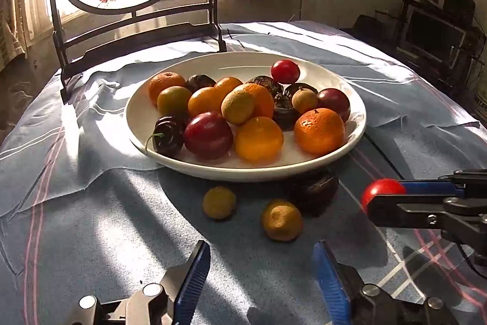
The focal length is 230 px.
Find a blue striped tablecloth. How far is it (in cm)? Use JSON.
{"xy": [76, 228], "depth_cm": 14.5}
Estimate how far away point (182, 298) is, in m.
0.074
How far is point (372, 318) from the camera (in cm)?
6.0
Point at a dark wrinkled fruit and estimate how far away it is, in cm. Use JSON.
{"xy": [316, 188], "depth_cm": 14.8}
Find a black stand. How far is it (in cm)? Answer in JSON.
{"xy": [139, 43], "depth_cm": 36.8}
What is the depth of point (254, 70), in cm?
30.4
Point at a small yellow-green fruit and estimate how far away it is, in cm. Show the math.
Position in the image: (219, 202)
Opposite edges: (202, 203), (236, 203)
Apparent size = 236 - 202 = 34 px
Actual size ≈ 2.3 cm
Depth = focal length × actual size / apparent size = 230 × 2.3 / 34 = 15.6 cm
